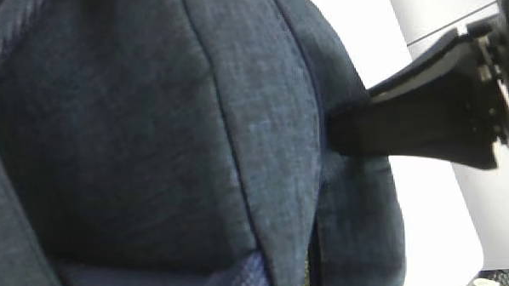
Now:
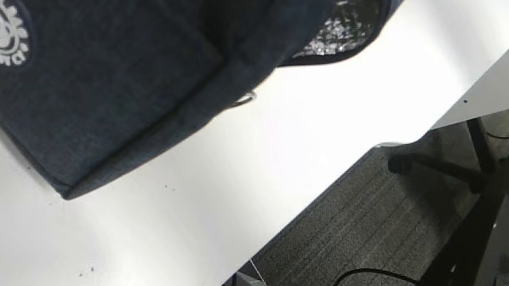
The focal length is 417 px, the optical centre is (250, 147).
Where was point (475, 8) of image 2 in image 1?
[423, 263]
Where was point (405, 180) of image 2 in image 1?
out of view
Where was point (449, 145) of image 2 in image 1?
out of view
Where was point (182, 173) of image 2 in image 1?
out of view
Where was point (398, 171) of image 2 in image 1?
out of view
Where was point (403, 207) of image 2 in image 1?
out of view
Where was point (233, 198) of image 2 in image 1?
out of view
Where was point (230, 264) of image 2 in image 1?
out of view
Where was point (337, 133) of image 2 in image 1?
out of view
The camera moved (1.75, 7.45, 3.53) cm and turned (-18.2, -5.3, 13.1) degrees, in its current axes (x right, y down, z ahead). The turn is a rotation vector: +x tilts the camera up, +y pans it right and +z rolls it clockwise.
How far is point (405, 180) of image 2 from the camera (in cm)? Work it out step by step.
Same point in image 1: out of view, so can't triangulate
Depth by eye ≈ 124.5 cm
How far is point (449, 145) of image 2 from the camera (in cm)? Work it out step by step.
Same point in image 1: out of view, so can't triangulate
Depth by eye ≈ 133.7 cm
